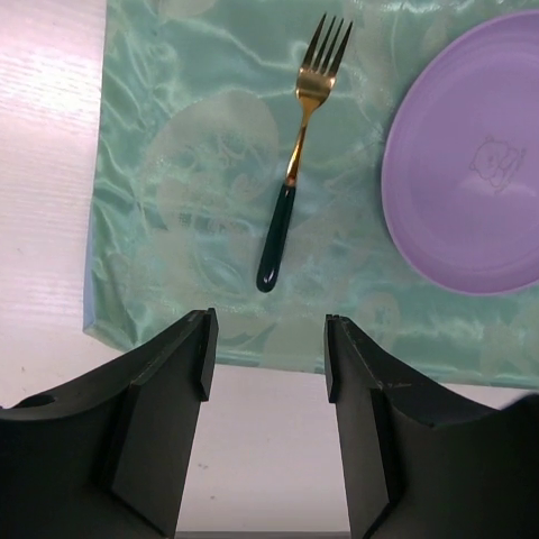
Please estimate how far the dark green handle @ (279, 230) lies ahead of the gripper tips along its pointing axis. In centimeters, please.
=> Something like 14.5cm.
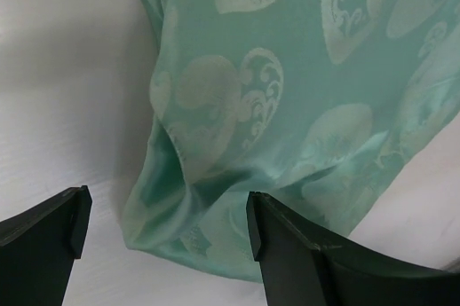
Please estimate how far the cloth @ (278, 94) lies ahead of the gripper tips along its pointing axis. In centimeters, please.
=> Something like 3.6cm.
